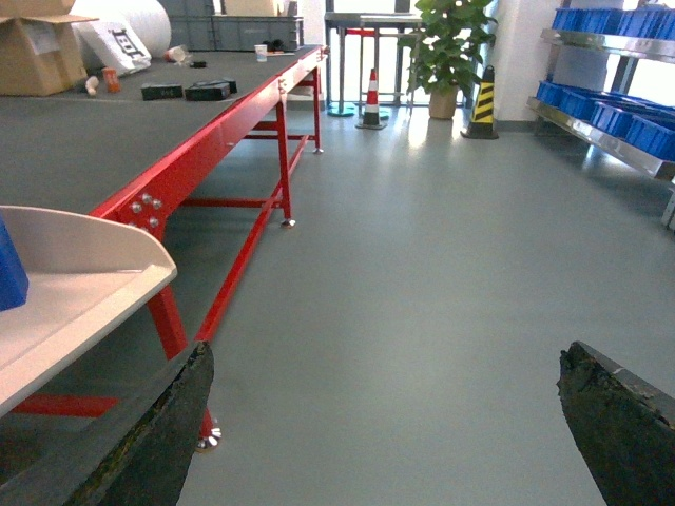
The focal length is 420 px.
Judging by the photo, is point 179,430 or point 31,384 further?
point 31,384

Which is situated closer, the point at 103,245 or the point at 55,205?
the point at 103,245

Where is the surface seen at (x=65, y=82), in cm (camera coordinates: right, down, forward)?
(-103.0, -65.7, 154.2)

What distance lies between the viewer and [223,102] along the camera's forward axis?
1.38m

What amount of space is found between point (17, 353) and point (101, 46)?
78.37 inches

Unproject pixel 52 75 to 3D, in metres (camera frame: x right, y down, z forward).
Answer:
(-1.034, -0.655, 1.477)

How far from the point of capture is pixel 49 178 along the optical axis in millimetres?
836

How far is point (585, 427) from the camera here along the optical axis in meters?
0.09

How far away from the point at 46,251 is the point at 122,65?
1886 mm

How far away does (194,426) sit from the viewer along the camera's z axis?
9.0 cm

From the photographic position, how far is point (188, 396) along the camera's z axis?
85 mm

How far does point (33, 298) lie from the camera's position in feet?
0.91

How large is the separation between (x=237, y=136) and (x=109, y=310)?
1139 millimetres

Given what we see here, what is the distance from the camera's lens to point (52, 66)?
1475mm

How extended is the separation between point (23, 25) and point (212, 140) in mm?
866

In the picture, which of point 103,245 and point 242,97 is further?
point 242,97

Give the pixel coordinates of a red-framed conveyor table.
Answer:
(128, 127)

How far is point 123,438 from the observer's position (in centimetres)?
6.8
